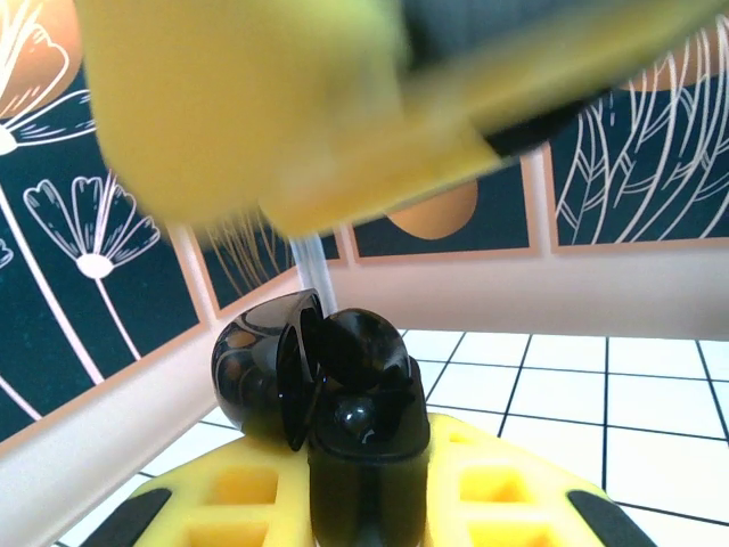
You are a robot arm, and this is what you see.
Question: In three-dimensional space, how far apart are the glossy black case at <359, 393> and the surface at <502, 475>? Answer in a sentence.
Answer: In the real scene, the glossy black case at <359, 393> and the surface at <502, 475> are separated by 0.026 meters, point to point.

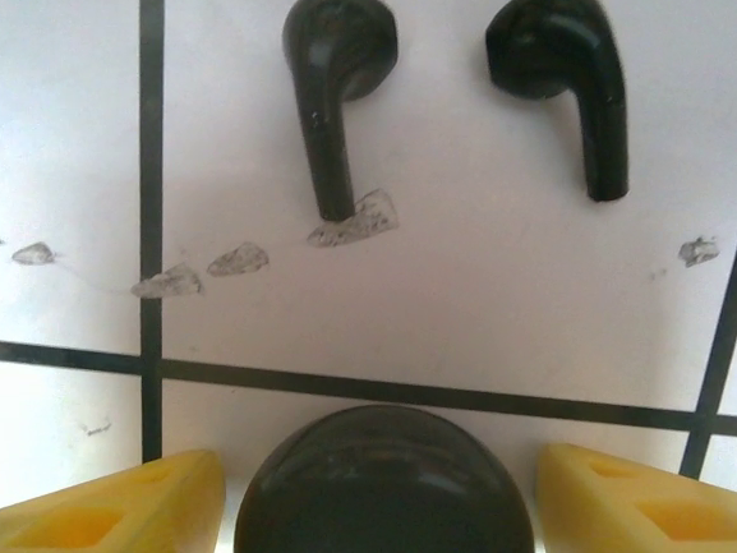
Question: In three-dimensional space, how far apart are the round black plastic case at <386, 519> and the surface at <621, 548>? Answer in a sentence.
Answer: In the real scene, the round black plastic case at <386, 519> and the surface at <621, 548> are separated by 0.031 meters, point to point.

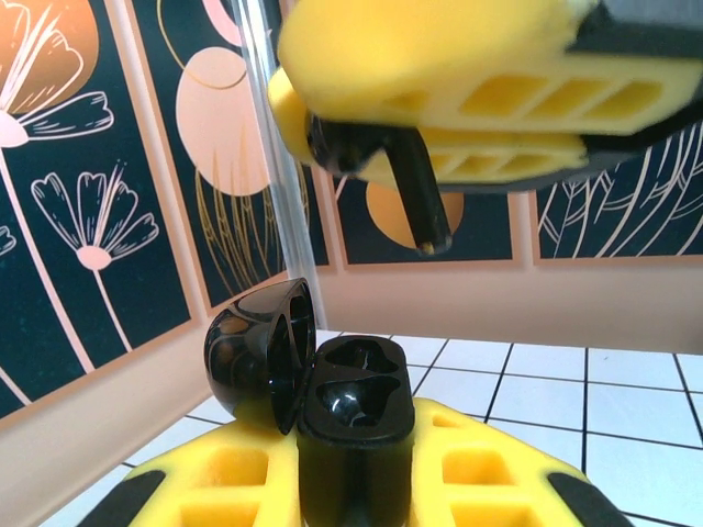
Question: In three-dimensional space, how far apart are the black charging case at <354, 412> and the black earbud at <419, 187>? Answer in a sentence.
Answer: In the real scene, the black charging case at <354, 412> and the black earbud at <419, 187> are separated by 0.041 meters, point to point.

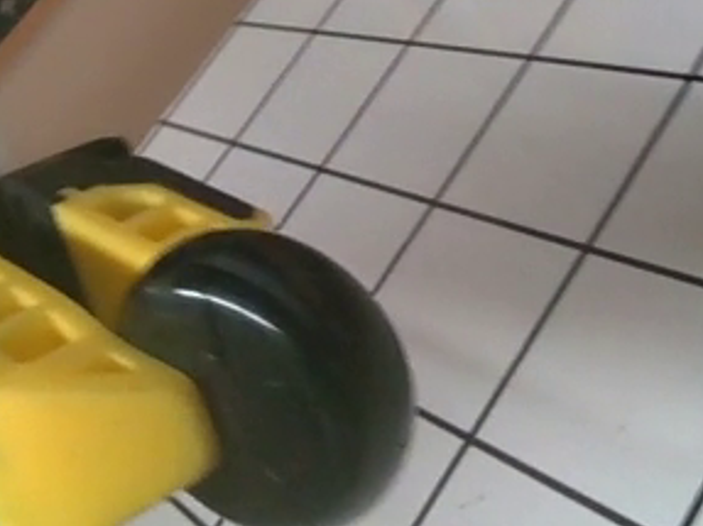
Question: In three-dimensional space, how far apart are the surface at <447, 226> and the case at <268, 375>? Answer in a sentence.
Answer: In the real scene, the surface at <447, 226> and the case at <268, 375> are separated by 0.371 meters, point to point.

